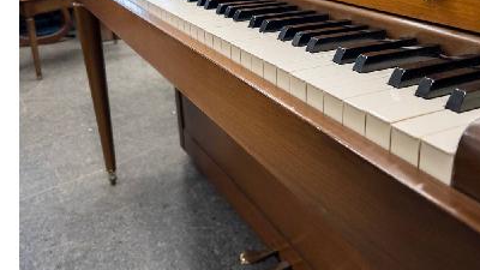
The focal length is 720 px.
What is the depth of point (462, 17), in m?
0.935
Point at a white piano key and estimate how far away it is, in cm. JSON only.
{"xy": [429, 126], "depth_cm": 74.7}
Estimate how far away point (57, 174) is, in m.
2.309
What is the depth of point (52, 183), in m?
2.243
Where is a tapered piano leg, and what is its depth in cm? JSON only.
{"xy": [96, 84], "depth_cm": 220.2}
